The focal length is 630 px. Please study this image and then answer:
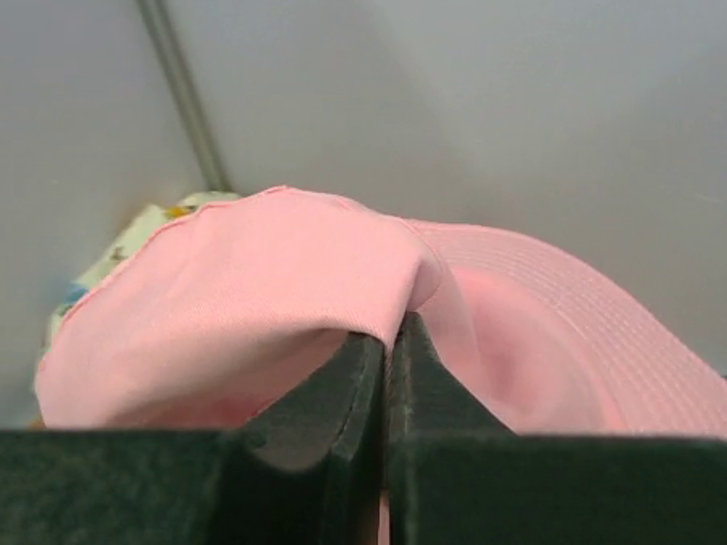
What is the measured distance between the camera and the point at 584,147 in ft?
1.98

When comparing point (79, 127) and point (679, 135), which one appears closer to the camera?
point (679, 135)

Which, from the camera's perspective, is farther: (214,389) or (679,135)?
(679,135)

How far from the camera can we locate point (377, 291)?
0.13m

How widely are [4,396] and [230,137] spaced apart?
17.83 inches

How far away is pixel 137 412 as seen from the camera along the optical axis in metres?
0.15

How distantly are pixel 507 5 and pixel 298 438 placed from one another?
0.56 meters

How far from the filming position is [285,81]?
2.596 ft

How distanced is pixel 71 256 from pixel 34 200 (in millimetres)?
95

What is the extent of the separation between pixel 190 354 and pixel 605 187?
568mm

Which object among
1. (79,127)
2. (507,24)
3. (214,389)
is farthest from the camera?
(79,127)

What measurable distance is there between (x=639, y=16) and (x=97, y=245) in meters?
0.73

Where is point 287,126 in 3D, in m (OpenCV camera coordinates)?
(-0.101, -0.198, 0.846)

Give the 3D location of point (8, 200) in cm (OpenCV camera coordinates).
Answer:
(-41.6, -8.6, 76.9)

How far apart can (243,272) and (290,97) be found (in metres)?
0.70

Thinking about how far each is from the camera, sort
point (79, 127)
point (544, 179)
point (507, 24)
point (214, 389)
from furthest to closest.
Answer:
point (79, 127), point (544, 179), point (507, 24), point (214, 389)

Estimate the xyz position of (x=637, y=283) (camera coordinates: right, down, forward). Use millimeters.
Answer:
(307, 13, 676)

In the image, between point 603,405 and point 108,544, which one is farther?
point 603,405

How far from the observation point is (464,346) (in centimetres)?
15.9

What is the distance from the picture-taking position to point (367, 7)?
25.49 inches

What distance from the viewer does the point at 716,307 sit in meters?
0.64

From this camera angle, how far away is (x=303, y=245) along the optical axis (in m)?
0.15

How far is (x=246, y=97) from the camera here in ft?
2.80
